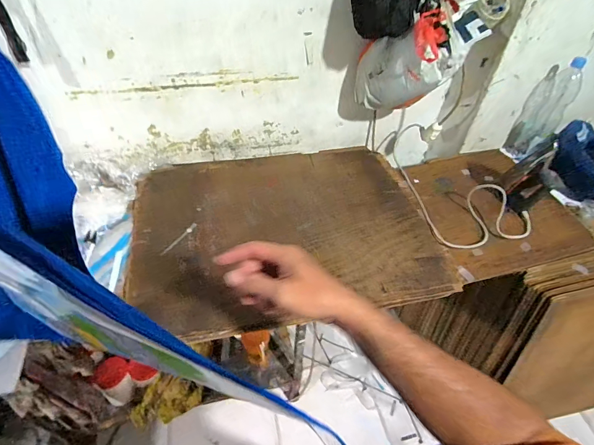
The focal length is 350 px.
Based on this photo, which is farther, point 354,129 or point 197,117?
point 354,129

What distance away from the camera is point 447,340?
4.102 feet

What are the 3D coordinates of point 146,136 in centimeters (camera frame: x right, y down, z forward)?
(-49.0, -27.8, 113.4)

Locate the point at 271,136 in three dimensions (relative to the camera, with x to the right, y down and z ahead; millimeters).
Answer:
(-92, -303, 1233)

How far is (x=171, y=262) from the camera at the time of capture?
0.880 meters

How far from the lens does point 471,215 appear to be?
1.014m

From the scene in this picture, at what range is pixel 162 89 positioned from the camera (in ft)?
3.416

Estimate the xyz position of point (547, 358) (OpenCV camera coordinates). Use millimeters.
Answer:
(1004, 544, 1397)

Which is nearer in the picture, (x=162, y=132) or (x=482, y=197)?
(x=482, y=197)

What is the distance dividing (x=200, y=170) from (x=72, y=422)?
0.849 m

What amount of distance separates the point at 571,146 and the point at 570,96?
6.16 inches

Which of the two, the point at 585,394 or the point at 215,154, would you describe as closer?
the point at 215,154

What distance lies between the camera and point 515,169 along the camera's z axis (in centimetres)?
96.6

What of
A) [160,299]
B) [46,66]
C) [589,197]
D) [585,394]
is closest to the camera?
[160,299]

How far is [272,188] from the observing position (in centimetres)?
106.8

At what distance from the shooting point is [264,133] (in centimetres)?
122.1

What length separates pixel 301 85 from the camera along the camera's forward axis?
3.659 feet

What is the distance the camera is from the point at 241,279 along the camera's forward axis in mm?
381

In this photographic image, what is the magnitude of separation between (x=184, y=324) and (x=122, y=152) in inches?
26.72

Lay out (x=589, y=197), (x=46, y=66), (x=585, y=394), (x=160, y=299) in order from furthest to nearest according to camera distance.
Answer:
(x=585, y=394) > (x=589, y=197) > (x=46, y=66) > (x=160, y=299)

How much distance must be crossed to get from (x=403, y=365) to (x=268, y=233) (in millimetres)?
628

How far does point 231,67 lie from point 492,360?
1.204 m

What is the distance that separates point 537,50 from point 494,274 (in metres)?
0.663
